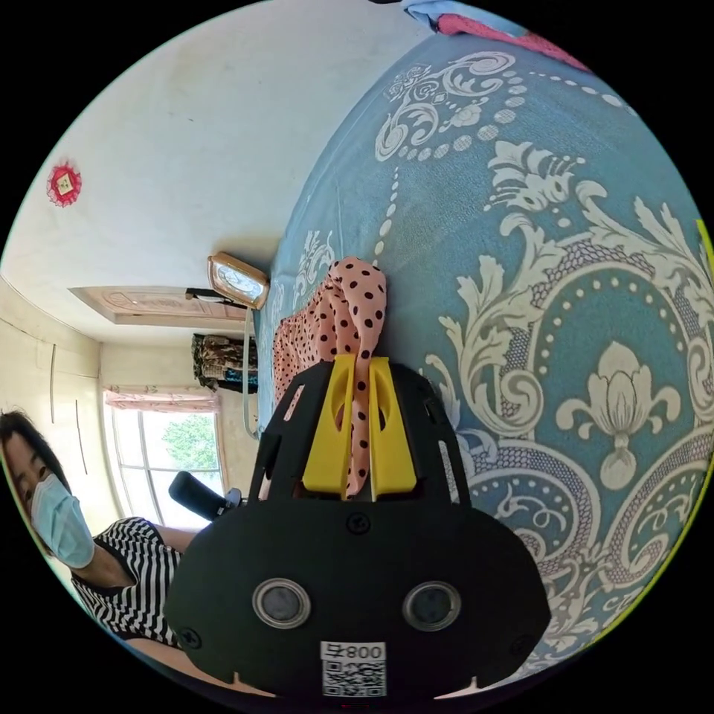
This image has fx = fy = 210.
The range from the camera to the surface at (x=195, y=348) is 1735mm.
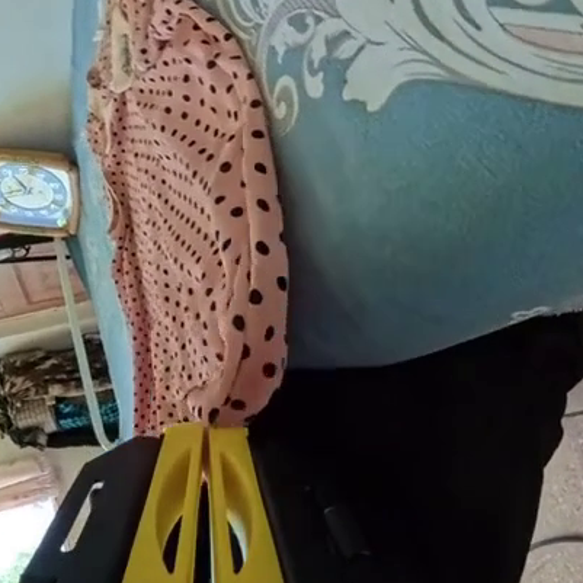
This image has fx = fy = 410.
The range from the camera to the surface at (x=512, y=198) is 105mm.
